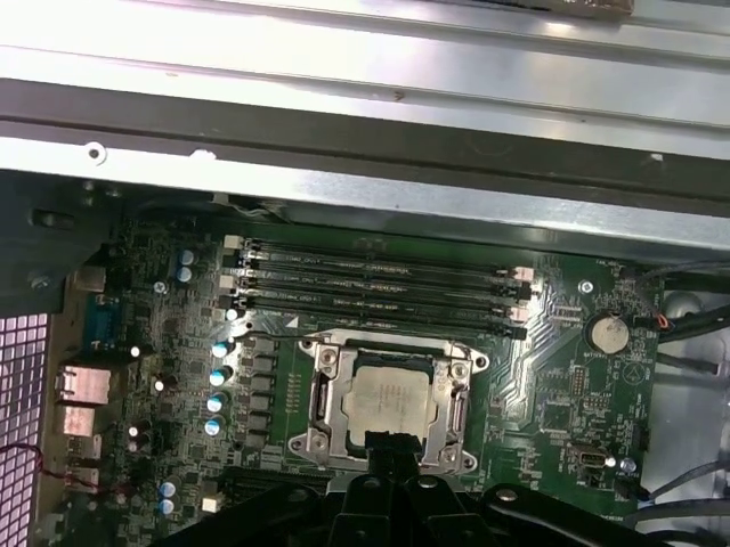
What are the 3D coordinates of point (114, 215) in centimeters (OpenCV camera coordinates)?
(-11.4, -2.9, 20.3)

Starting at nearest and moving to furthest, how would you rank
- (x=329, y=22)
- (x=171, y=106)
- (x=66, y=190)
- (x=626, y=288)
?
(x=171, y=106)
(x=66, y=190)
(x=626, y=288)
(x=329, y=22)

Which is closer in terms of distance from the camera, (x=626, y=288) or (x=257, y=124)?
(x=257, y=124)

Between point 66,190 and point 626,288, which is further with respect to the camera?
point 626,288

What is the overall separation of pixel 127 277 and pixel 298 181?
0.190 m

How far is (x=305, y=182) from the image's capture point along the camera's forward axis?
96 mm

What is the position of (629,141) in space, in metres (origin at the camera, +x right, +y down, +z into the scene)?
(0.159, -0.082, 0.268)

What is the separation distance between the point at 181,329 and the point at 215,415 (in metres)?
0.051

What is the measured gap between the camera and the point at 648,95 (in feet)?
0.877

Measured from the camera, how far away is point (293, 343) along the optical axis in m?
0.247

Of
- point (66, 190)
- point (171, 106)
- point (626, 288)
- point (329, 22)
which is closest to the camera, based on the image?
point (171, 106)

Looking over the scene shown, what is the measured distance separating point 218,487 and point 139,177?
19.1 cm

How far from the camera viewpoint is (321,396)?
24.4cm

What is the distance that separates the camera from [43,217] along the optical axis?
6.30 inches

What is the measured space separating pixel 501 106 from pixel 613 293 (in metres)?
0.127

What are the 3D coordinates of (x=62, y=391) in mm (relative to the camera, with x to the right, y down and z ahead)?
(-147, 55, 216)

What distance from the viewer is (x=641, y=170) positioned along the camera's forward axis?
0.095m

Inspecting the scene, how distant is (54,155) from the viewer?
0.312 ft

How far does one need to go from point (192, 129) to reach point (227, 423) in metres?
0.194

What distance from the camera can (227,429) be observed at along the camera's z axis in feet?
0.815

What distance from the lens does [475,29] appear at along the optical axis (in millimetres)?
268

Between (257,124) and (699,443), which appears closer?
(257,124)

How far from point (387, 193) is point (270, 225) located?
0.527 feet
